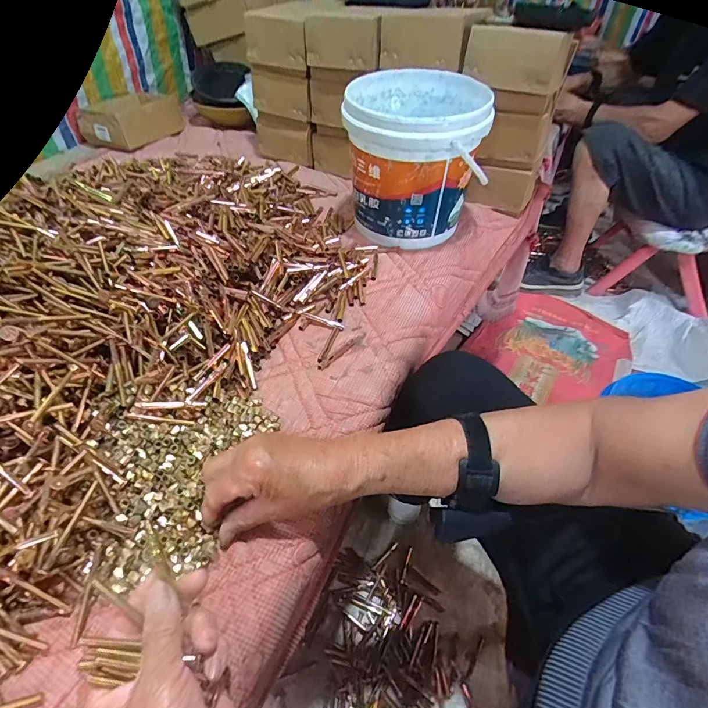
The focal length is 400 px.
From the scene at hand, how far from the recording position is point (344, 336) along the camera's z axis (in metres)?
0.519

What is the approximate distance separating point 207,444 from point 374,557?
1.773ft

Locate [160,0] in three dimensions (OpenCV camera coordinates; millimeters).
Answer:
(-450, -821, 933)

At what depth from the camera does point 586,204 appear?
111.8 centimetres

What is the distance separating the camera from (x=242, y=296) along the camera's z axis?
51.4 cm

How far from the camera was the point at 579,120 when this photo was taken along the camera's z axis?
121.3cm

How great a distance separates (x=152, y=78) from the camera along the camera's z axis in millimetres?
980

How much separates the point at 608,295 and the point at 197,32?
4.761 feet

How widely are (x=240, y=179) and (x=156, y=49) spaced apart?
0.536 meters

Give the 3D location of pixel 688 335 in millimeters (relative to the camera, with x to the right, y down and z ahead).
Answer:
(1020, -58, 1224)

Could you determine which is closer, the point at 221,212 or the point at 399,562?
the point at 221,212

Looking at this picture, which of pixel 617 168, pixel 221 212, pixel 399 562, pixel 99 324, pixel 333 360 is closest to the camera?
pixel 99 324

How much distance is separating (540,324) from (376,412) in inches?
39.73

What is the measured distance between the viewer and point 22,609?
30.4 centimetres

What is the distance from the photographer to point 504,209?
2.454 ft

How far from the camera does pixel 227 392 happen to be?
44.6 cm

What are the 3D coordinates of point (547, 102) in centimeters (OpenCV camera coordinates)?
(30.7, -40.0, 63.8)

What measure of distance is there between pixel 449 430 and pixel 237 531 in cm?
20.4

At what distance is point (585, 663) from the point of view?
319 millimetres

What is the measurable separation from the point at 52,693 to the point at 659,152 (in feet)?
4.852

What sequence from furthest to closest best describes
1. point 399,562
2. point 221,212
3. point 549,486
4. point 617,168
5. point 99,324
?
1. point 617,168
2. point 399,562
3. point 221,212
4. point 99,324
5. point 549,486

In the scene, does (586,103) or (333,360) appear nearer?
(333,360)
